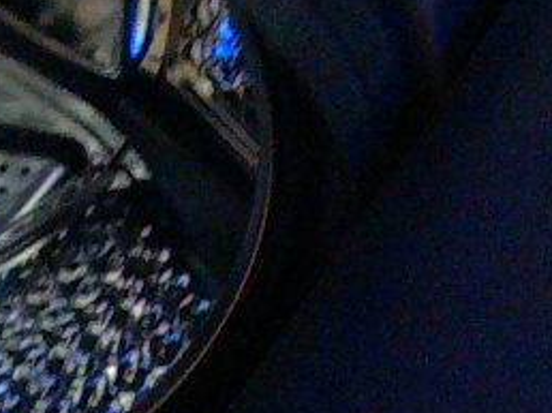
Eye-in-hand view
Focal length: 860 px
The camera is separated from pixel (43, 182) by 72 cm.
As far as I can tell, pixel (155, 388) is 46 cm from the camera.
Of pixel (345, 82) and pixel (289, 208), the camera is closer to pixel (345, 82).
